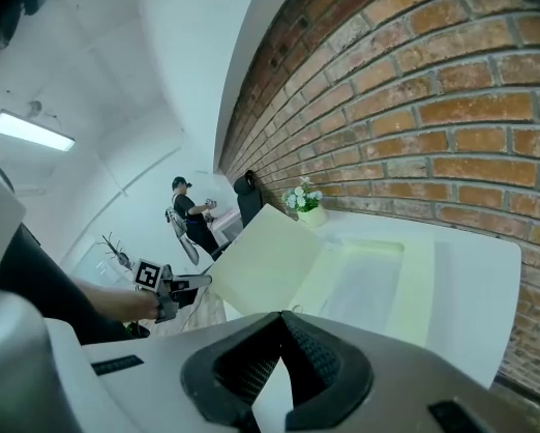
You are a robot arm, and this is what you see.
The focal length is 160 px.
**Question:** Say the depth of the surface at [288, 162].
**Answer:** 78.6 centimeters

**Question:** Say the depth of the surface at [324, 312].
**Answer:** 29.4 centimeters

**Question:** Say the depth of the surface at [377, 260].
**Answer:** 32.9 centimeters

**Question:** Say the depth of the surface at [408, 267].
**Answer:** 25.8 centimeters

**Question:** Say the depth of the surface at [399, 199].
**Answer:** 37.0 centimeters

**Question:** Say the depth of the surface at [369, 304].
**Answer:** 25.0 centimeters

**Question:** Where along the depth axis is the surface at [358, 259], counting from the camera?
**Answer:** 37.0 centimeters

**Question:** What distance separates the surface at [288, 162] from the surface at [408, 267]?
**Answer:** 68.7 centimeters

